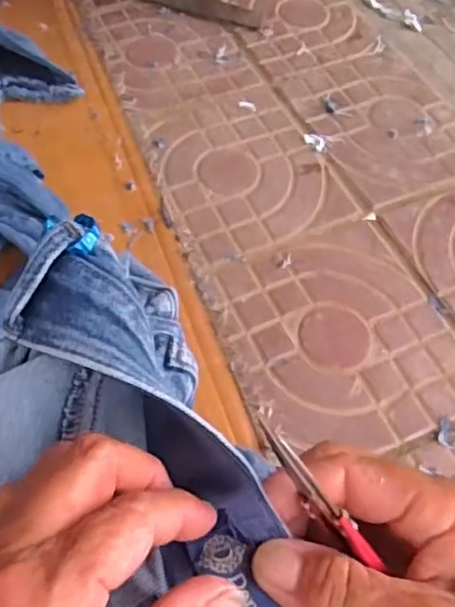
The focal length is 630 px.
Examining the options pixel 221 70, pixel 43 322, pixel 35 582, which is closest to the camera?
pixel 35 582

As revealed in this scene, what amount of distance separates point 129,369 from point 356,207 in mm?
810

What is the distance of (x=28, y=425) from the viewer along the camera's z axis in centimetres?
23.9

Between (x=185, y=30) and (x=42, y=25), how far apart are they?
29.7cm

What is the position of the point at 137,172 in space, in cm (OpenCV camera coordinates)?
(-14.7, -21.3, 99.7)

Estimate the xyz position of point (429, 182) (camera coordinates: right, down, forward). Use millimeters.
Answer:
(325, -196, 1021)

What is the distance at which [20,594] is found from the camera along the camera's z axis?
0.509ft

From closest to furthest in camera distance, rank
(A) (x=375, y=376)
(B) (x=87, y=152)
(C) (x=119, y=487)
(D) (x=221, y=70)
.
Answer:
(C) (x=119, y=487), (A) (x=375, y=376), (B) (x=87, y=152), (D) (x=221, y=70)

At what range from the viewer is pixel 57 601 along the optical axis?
6.19 inches

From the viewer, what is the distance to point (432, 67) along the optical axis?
1190 mm

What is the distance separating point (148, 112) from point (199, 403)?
56.3 cm

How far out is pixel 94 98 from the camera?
3.611 feet

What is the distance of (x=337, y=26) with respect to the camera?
1.26 meters

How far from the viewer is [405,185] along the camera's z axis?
3.333 ft

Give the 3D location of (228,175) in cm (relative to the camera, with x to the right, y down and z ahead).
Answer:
(0.1, -20.7, 100.1)

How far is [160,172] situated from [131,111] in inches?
6.63

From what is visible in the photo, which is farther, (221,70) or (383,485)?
(221,70)

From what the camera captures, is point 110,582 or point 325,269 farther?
point 325,269

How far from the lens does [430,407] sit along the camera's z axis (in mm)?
802

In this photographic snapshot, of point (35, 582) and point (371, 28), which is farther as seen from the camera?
point (371, 28)

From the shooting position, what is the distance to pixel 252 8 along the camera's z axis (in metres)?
1.26

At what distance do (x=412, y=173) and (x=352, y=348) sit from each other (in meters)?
0.36

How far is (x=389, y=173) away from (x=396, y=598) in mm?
914
